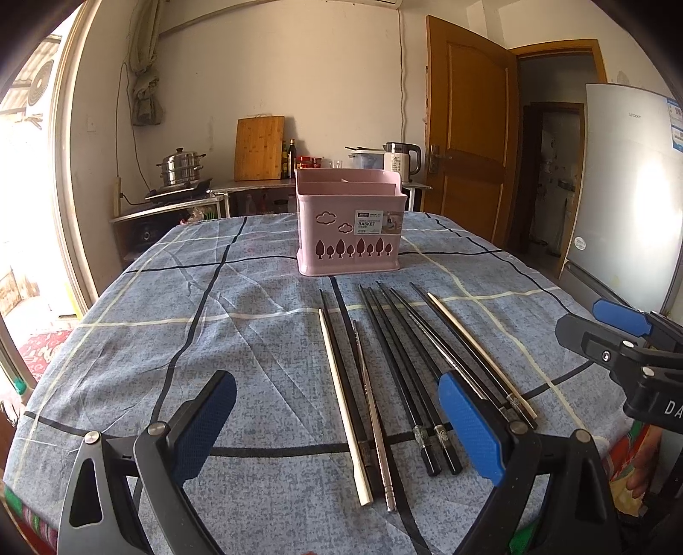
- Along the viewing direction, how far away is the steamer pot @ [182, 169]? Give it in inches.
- around 45.3 inches
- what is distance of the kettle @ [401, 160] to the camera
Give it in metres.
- around 1.239 metres
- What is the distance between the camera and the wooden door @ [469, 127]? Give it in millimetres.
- around 1250 millimetres
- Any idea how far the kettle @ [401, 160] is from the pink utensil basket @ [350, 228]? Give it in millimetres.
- around 1155 millimetres
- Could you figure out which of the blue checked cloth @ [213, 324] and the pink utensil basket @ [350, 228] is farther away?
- the pink utensil basket
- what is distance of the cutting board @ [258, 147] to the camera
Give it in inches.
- around 55.7 inches
